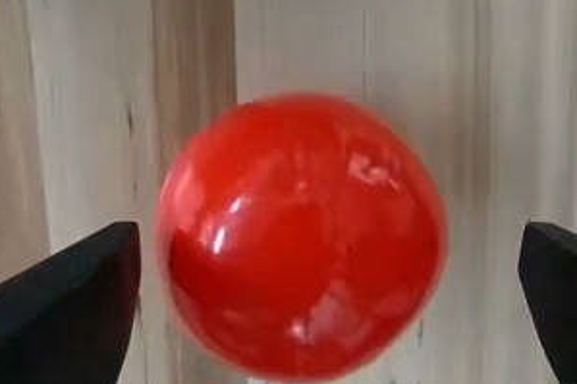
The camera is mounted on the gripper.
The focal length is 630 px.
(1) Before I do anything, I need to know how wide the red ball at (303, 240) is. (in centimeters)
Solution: About 5.2 cm, judging by the image.
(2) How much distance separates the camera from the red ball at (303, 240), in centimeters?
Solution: Roughly 10.4 cm.
